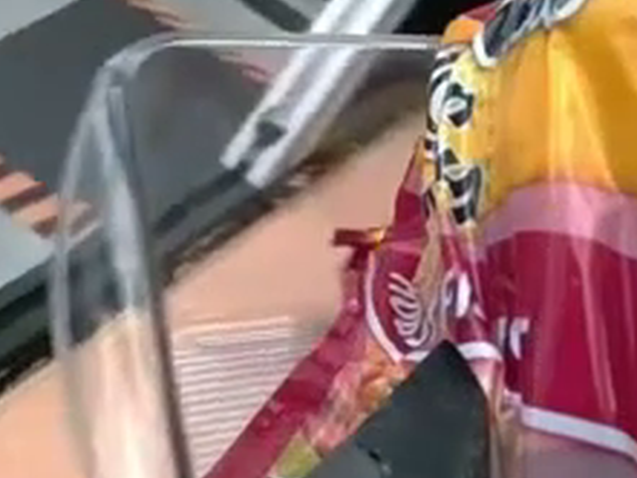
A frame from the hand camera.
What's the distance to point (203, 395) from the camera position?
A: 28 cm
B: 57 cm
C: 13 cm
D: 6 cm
A

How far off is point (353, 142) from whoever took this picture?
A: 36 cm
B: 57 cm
A

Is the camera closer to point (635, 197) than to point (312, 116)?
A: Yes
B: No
A

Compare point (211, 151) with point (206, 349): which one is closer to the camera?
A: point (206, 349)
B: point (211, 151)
A

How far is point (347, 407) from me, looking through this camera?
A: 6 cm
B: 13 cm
B

